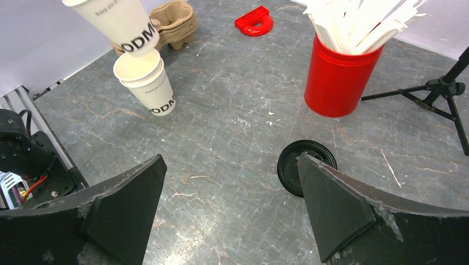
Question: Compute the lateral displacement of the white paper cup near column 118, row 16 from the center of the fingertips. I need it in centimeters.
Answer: It comes to 15.3 cm to the left.

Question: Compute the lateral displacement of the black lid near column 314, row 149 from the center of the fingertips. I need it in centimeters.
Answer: It comes to 13.8 cm to the right.

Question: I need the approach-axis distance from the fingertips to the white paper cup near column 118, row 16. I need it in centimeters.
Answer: 24.1 cm ahead.

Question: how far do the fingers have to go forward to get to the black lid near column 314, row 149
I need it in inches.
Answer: 5.9 in.

